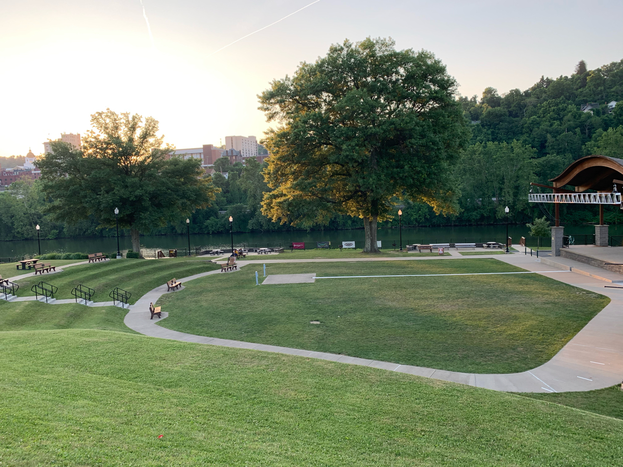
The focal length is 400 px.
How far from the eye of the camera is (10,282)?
65.4ft

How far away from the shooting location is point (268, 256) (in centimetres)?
3672

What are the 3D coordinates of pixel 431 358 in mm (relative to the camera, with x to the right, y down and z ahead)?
(3484, 3630, 11688)

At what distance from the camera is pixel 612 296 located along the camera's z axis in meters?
17.7

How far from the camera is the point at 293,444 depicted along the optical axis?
6.41 metres

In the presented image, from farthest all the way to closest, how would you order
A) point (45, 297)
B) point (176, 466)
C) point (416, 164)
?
point (416, 164)
point (45, 297)
point (176, 466)

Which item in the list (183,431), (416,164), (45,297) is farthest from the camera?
(416,164)

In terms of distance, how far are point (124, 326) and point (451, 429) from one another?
534 inches

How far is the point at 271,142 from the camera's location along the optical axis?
35.3 m

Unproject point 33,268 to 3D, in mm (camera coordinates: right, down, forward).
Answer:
(-17380, 2210, 25078)

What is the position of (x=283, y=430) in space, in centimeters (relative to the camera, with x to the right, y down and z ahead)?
(-48, 338, 688)

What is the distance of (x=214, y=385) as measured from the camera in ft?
28.8

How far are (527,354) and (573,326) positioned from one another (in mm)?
3606

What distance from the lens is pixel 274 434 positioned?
6.71 m

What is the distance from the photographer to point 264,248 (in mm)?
42812

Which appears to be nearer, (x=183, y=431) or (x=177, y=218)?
(x=183, y=431)

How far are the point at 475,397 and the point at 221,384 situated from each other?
5.43 m

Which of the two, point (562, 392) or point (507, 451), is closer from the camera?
point (507, 451)

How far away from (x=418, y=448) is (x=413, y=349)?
243 inches

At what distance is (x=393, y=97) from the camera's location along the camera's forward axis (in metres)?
32.0

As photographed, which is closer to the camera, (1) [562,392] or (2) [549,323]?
(1) [562,392]

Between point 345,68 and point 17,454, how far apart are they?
3220 centimetres

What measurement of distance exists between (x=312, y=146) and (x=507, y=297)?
20589 mm
